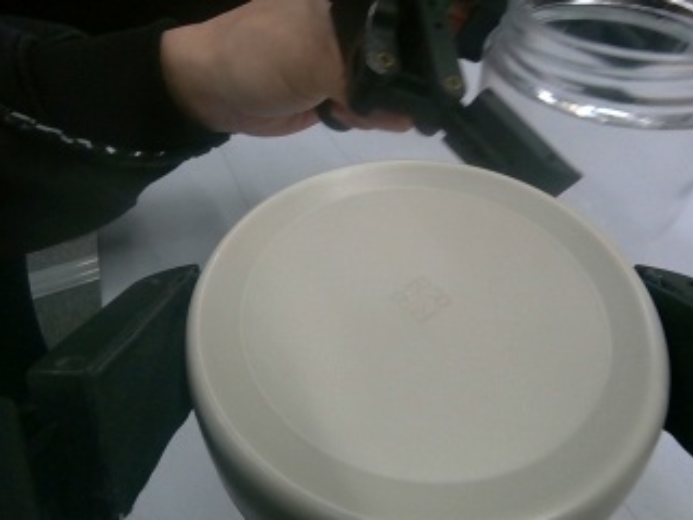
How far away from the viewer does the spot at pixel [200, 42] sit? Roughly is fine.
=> 22 cm
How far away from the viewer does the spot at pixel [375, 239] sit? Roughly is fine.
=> 9 cm
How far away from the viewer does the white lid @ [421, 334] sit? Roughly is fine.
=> 8 cm
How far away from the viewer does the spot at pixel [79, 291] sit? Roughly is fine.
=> 126 cm
